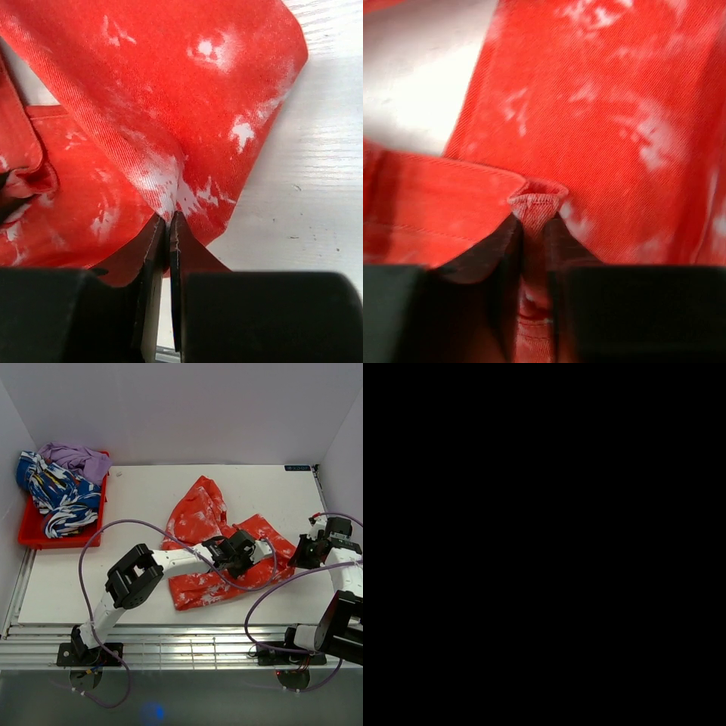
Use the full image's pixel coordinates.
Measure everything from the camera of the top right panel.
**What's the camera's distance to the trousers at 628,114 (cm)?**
~15.2 centimetres

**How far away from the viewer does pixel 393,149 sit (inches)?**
~6.2 inches

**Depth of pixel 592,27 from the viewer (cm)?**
~14.2 centimetres

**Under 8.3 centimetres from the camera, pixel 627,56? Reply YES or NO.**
NO

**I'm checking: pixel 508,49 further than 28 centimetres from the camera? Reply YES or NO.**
NO

